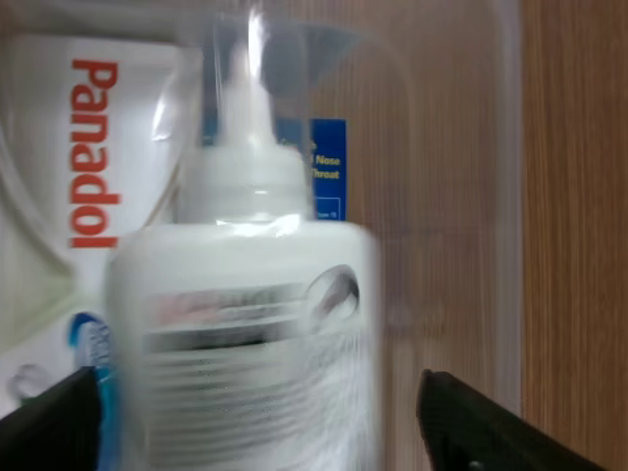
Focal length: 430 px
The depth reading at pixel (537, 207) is 237 millimeters.
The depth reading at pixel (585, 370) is 255 millimeters.
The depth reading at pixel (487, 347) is 228 millimeters.
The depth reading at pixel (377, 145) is 200 millimeters.
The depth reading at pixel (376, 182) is 201 millimeters.
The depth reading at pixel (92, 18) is 150 millimeters.
